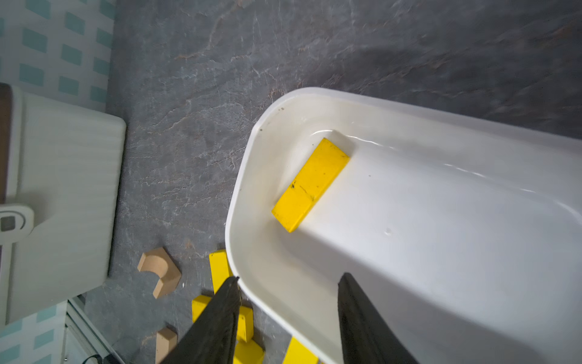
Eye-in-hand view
the spot at pixel [347, 269]-to-spot at pixel [158, 69] depth gap (mm):
147
the spot at pixel [290, 52] distance to camera (mm):
229
the spot at pixel [352, 272] vs the spot at pixel [216, 342] depth delta (mm):
121
the spot at pixel [493, 196] farther than the spot at pixel [233, 309] by (mm):
62
real distance the spot at pixel [216, 342] to the spot at pixel [158, 69] (mm):
395
